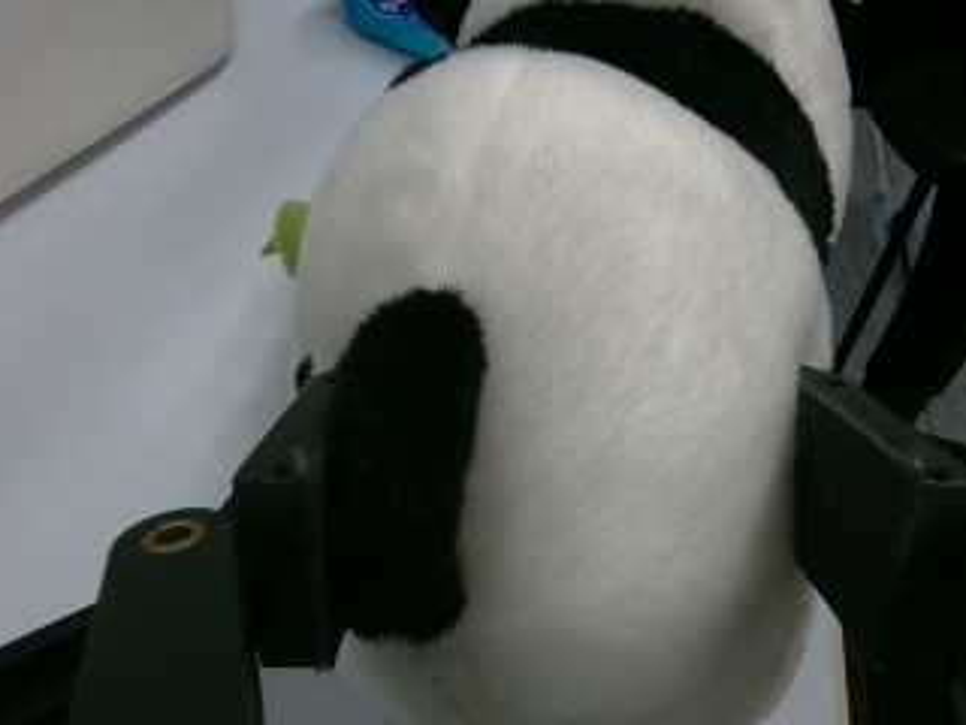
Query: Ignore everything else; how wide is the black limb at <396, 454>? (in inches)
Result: 0.7 in
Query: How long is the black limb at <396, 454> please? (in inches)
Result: 1.7 in
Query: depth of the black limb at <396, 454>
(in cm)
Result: 7.5 cm
